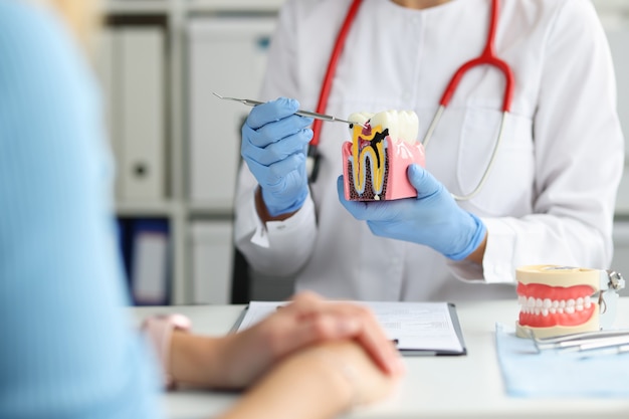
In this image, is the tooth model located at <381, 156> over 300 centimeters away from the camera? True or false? False
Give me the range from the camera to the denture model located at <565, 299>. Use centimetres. 117
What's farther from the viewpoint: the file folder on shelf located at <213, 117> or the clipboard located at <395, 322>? file folder on shelf
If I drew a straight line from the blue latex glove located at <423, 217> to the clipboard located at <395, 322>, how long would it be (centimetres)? 16
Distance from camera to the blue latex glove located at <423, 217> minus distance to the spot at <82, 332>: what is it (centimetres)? 58
